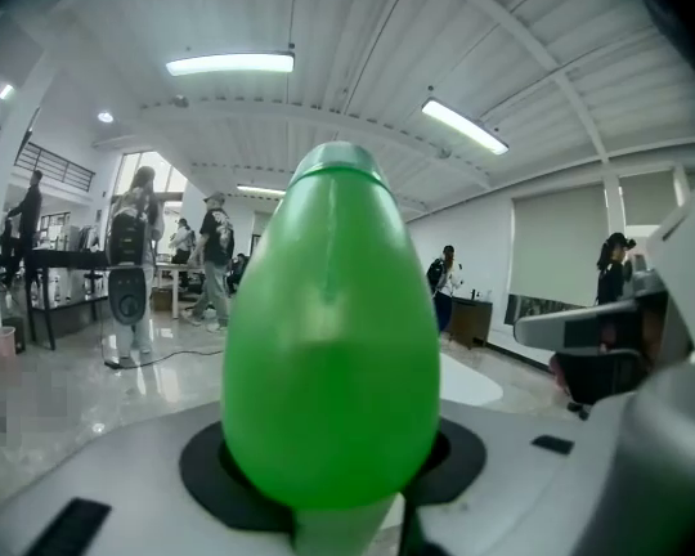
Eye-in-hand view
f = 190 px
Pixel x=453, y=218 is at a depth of 391 cm.
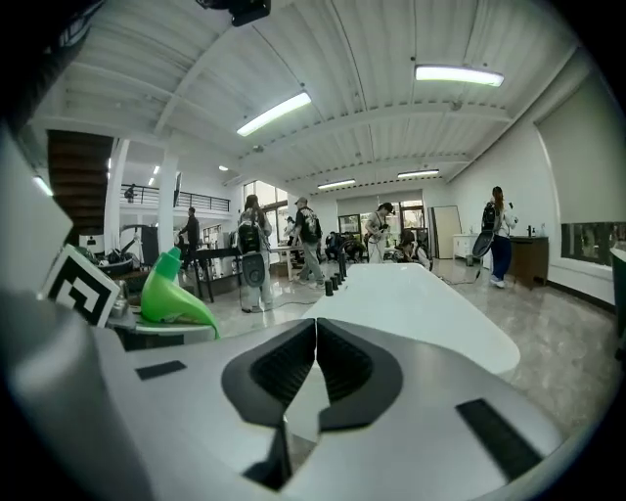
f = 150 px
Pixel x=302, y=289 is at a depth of 269 cm.
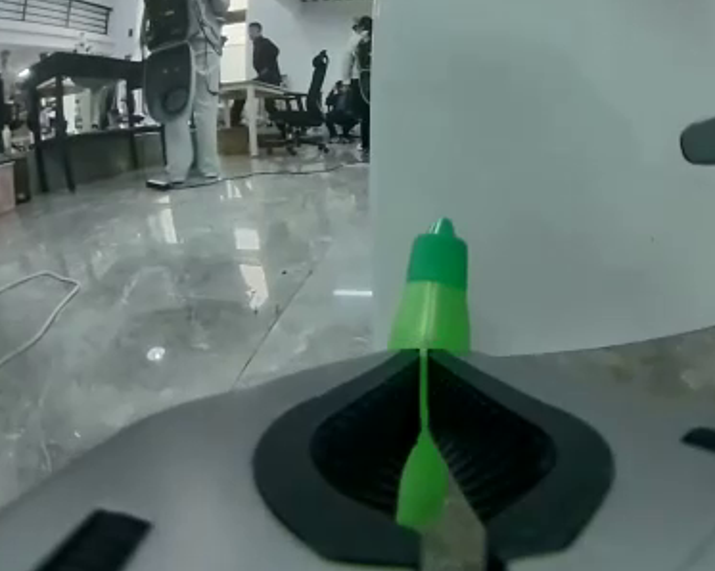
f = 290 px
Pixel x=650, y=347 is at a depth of 30 cm.
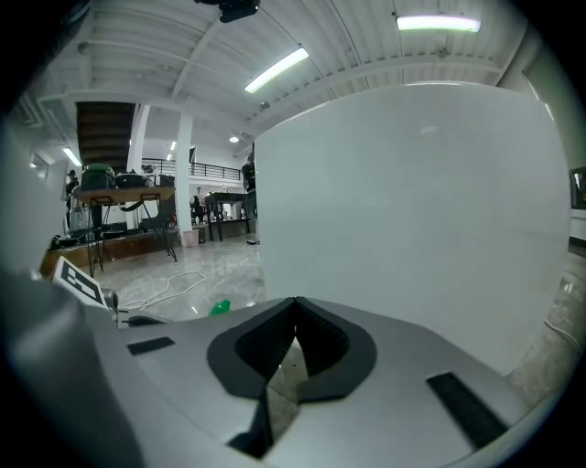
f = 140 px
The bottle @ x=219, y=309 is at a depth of 20 cm.
